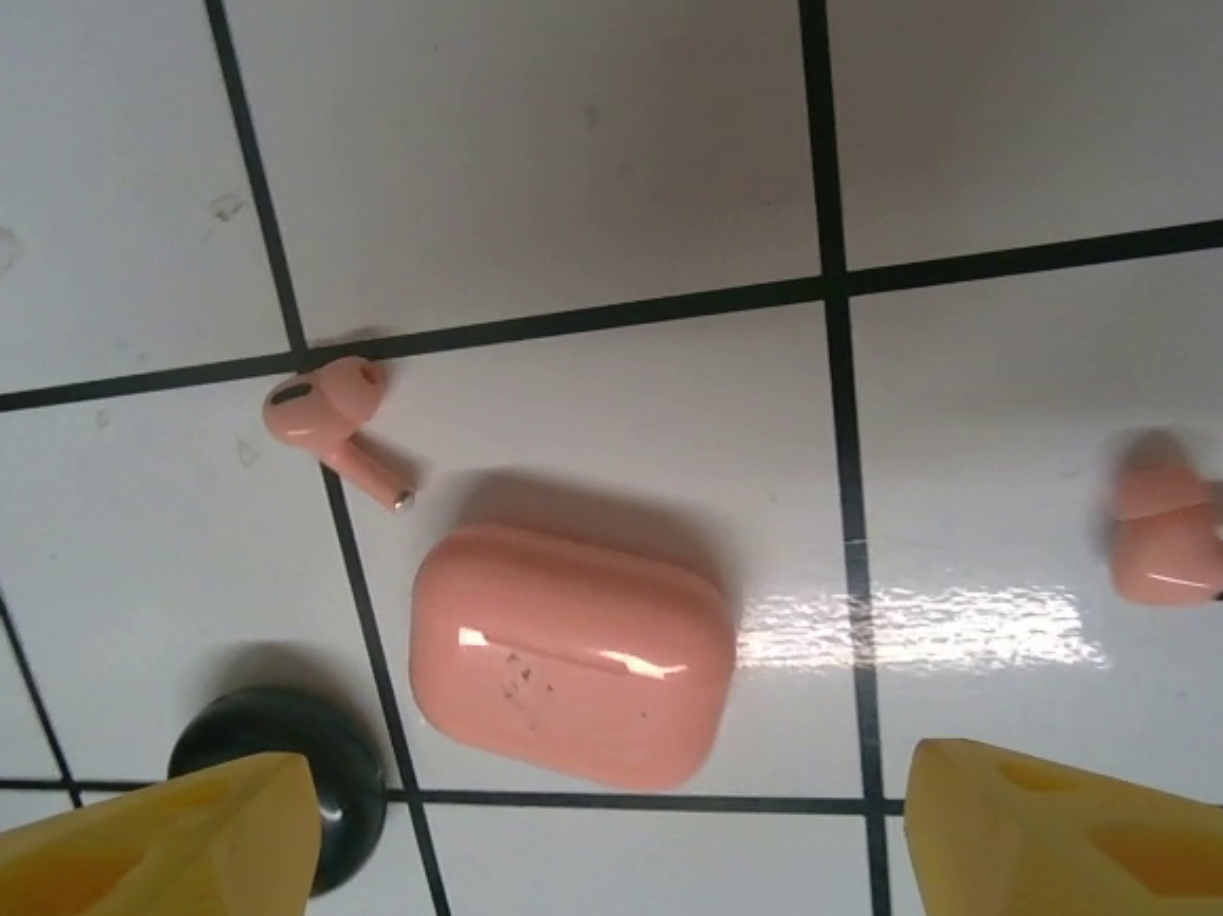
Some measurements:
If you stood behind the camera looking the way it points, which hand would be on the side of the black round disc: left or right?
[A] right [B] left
[B]
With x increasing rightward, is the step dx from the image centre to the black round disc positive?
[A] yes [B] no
[B]
